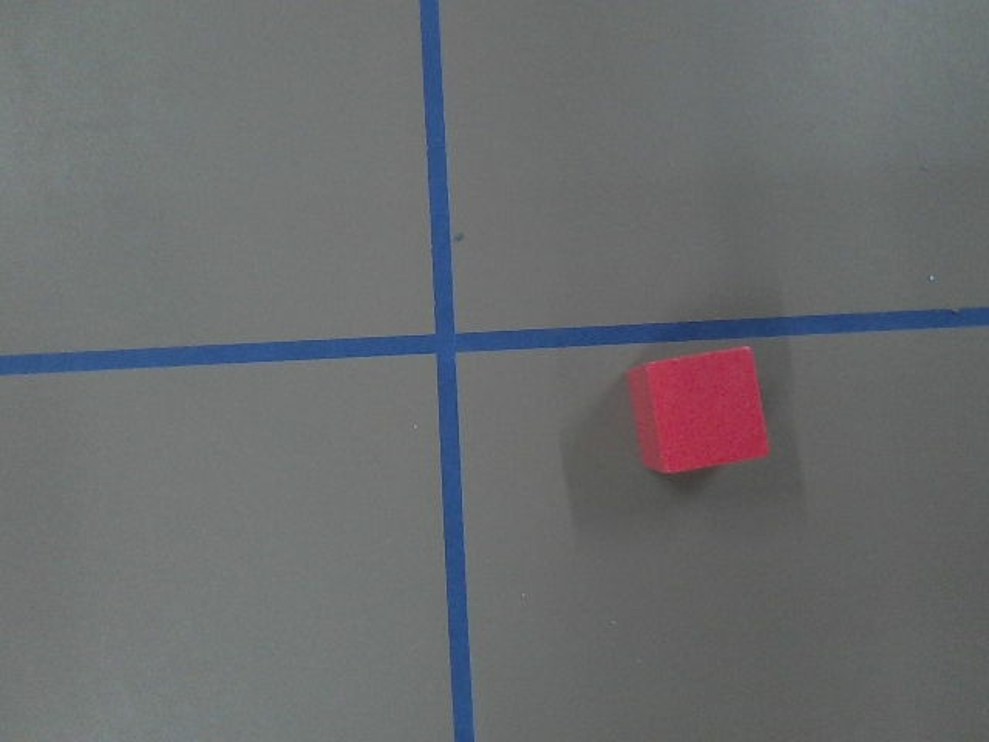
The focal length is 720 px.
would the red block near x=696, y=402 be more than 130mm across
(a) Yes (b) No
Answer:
b
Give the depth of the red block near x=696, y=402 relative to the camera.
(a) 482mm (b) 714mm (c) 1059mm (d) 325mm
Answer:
d
